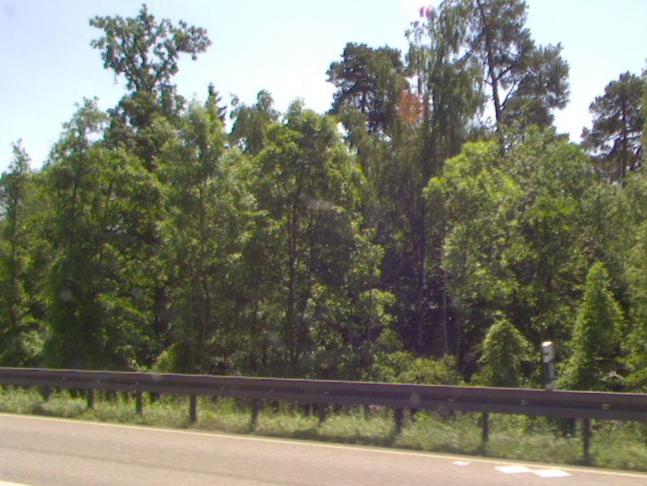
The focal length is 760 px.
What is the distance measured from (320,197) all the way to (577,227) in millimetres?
10462

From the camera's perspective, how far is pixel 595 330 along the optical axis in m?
19.3

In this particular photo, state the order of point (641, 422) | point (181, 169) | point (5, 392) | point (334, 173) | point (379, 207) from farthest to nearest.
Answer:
point (379, 207) → point (181, 169) → point (334, 173) → point (5, 392) → point (641, 422)

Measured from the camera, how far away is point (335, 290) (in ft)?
82.4

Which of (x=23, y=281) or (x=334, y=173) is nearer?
(x=334, y=173)

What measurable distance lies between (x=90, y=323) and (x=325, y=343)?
35.0 ft

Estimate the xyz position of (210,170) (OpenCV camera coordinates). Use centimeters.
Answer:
(-352, -217, 2496)

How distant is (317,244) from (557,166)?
970cm

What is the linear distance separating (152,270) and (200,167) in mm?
8716

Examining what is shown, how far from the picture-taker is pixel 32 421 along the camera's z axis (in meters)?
12.9

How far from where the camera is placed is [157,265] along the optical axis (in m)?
35.0

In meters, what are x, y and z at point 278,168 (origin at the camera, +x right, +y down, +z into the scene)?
(-1.44, -2.34, 25.99)

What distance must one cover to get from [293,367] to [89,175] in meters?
11.7

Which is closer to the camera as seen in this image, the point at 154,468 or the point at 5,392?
the point at 154,468

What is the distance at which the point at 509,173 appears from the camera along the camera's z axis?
28340 millimetres

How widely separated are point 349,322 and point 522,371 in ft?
23.3

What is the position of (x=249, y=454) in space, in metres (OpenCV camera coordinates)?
(-0.91, 2.51, 9.28)

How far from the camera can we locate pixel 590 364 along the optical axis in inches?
752

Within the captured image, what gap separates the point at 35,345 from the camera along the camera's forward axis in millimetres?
33526

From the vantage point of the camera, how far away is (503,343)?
23.3 meters

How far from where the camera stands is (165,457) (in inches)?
358

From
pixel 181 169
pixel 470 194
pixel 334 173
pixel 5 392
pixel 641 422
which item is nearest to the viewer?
pixel 641 422

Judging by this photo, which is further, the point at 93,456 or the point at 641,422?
the point at 93,456
